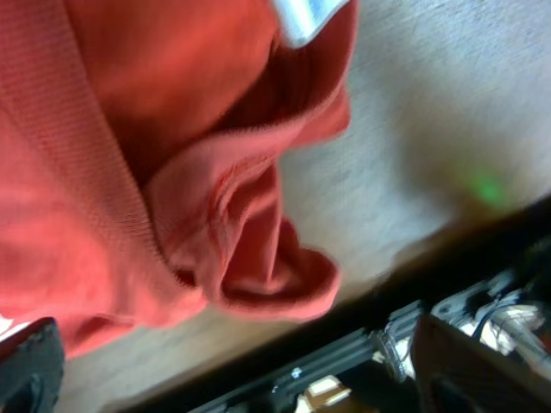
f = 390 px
how far forward along the gripper's pointing direction is the T-shirt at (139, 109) relative to the finger tips
Answer in centimetres.

4.4

State the up/down offset of the T-shirt from the gripper's pointing line in the end effector's frame. Answer in centimetres. Use signs: + is up.

+4.6

Do you need to move left to be aligned with the T-shirt?

Yes

